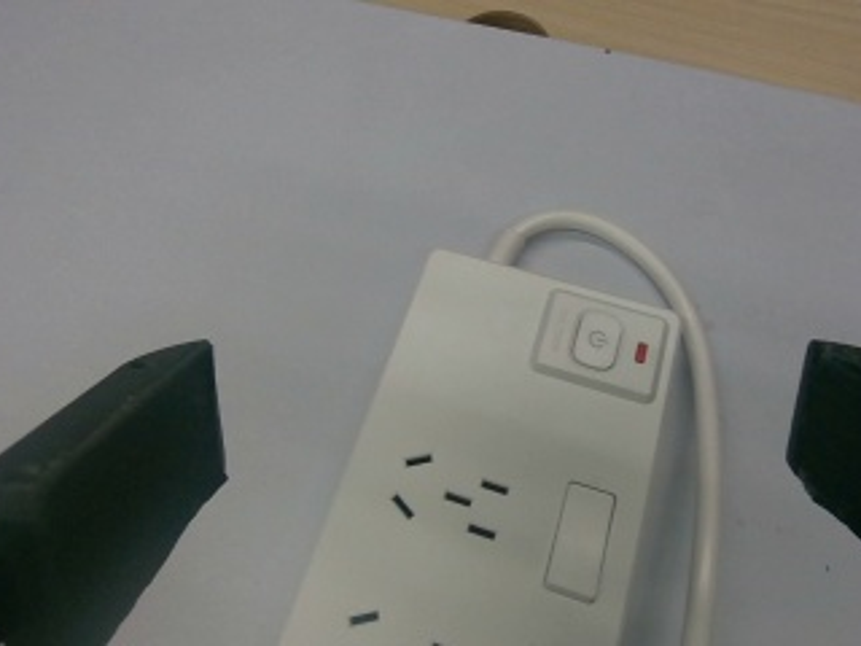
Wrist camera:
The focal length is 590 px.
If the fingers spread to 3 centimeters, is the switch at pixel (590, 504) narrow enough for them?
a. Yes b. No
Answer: a. Yes
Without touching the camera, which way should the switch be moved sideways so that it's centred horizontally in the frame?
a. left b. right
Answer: a. left
